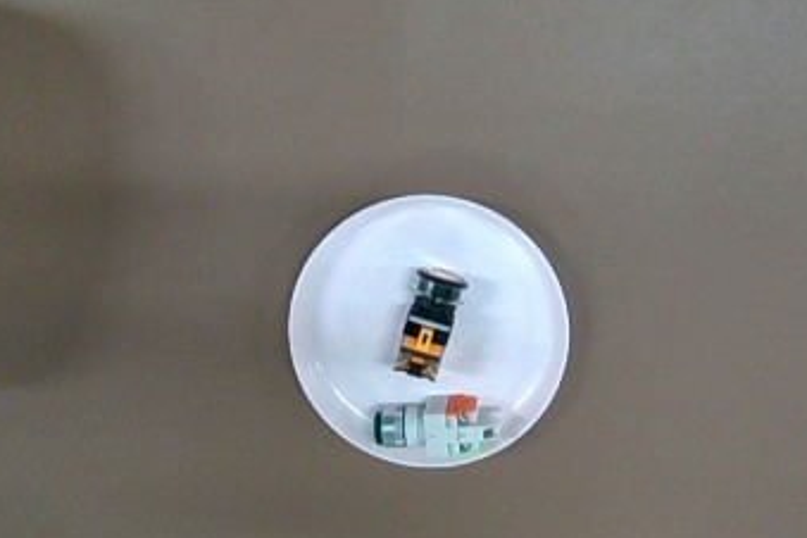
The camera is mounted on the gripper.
breadth of the plate at pixel (508,353)	184 mm
